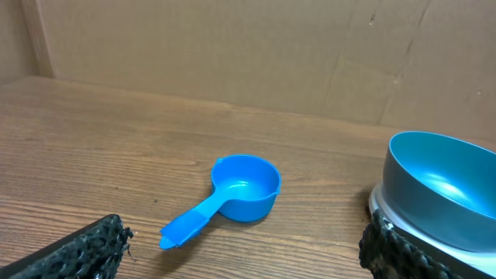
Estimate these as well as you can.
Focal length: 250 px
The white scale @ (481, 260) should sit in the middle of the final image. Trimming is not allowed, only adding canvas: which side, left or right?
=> right
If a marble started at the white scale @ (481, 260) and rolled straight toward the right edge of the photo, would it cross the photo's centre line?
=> no
